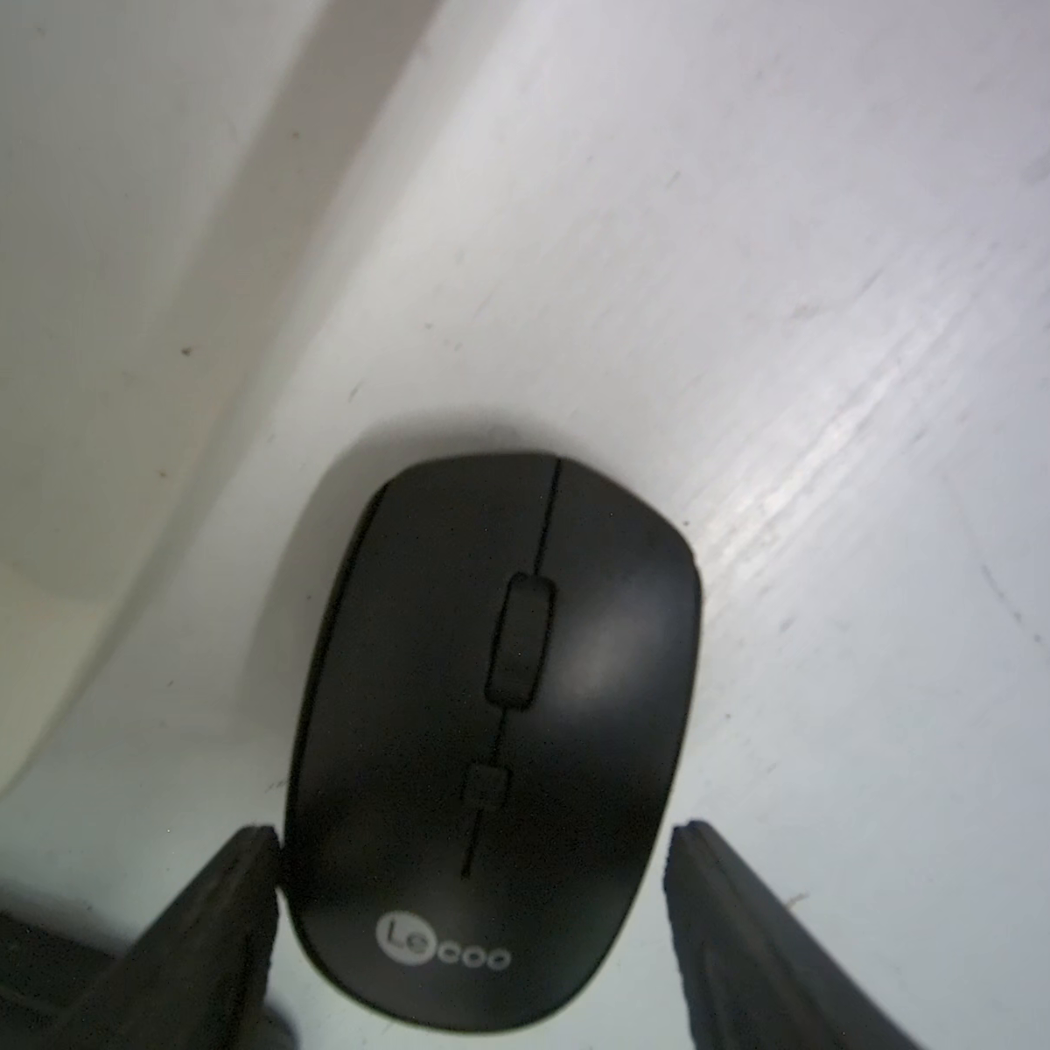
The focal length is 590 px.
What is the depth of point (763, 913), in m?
0.071
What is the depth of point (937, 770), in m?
0.109
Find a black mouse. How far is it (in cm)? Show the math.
Position in the image: (497, 702)
Endpoints: (305, 698), (670, 782)
Apparent size = sqrt((670 - 305)^2 + (782 - 698)^2) = 375 px
Actual size ≈ 5.6 cm
Distance from the camera = focal length * actual size / apparent size = 590 * 5.6 / 375 = 8.8 cm
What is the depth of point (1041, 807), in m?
0.111
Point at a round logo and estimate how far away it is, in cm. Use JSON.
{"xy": [403, 931], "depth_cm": 8.7}
